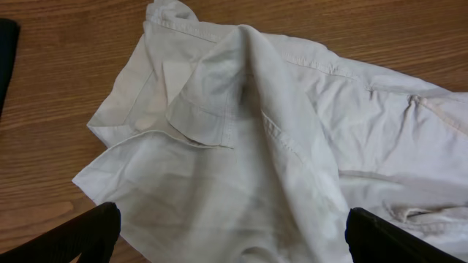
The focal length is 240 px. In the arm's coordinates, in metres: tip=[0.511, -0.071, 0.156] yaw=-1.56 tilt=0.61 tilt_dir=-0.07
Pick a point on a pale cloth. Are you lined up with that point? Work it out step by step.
Pale cloth: at (212, 120)
Going straight down, the gripper lands at: (225, 187)
Gap right in the image ≈ -0.014 m
Gap up in the image ≈ 0.069 m
Image right, in the arm's axes = (cos(yaw), sin(yaw)) = (cos(-1.56), sin(-1.56)) = (0.011, -1.000)
Image up, in the arm's axes = (-sin(yaw), cos(yaw)) = (1.000, 0.011)
Move = gap right · image right + gap up · image up = -0.014 · (0.011, -1.000) + 0.069 · (1.000, 0.011) = (0.069, 0.015) m
Goal = tip + move = (0.511, -0.071) + (0.069, 0.015) = (0.580, -0.056) m
Distance to move = √(0.069² + 0.015²) = 0.071 m
Lined up (within 0.02 m)? 0.071 ≥ 0.02, so no
